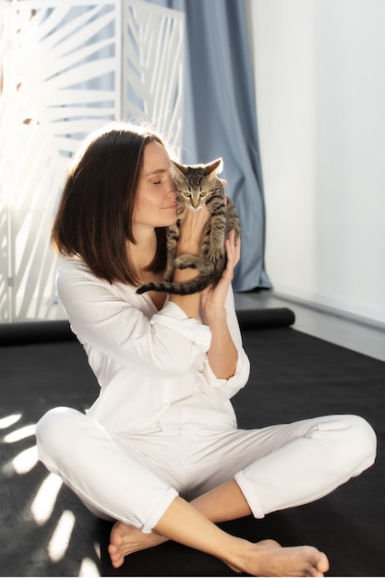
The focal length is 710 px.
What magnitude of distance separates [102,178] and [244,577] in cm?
95

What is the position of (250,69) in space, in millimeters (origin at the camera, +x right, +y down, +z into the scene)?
(449, -1692, 5457)

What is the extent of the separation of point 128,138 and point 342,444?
87 cm

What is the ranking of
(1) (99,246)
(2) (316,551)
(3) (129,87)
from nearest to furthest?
(2) (316,551) < (1) (99,246) < (3) (129,87)

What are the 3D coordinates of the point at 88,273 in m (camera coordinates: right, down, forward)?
(-0.25, -0.04, 1.72)

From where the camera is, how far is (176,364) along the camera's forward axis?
156cm

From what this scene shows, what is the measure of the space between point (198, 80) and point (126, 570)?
15.0 feet

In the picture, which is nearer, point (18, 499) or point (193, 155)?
point (18, 499)

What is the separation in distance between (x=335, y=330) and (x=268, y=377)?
1.11 metres

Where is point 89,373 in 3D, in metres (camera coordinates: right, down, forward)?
(-0.44, 0.36, 3.03)

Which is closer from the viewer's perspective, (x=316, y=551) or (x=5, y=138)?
(x=316, y=551)

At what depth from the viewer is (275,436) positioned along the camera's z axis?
1.65 metres

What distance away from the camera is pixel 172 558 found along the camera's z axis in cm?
147

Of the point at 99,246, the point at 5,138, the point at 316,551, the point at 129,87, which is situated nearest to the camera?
the point at 316,551

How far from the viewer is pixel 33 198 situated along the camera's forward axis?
3.93m

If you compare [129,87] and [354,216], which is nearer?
[354,216]

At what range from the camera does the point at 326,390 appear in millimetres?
2752

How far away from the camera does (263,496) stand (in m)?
1.51

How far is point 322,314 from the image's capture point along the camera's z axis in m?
4.41

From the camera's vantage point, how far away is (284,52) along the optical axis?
200 inches

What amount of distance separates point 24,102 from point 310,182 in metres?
1.99

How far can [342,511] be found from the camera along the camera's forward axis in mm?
1735

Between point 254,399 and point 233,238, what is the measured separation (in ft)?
3.25
